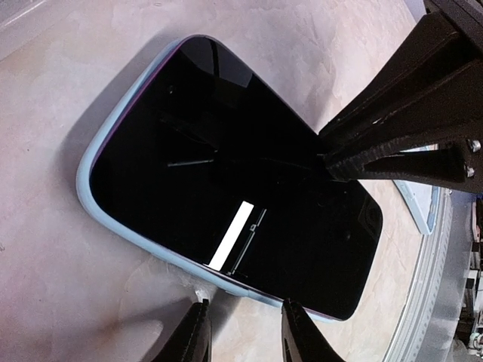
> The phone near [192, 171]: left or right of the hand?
left
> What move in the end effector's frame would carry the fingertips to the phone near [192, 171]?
left: 1.7 cm / up: 5.3 cm / forward: 1.4 cm
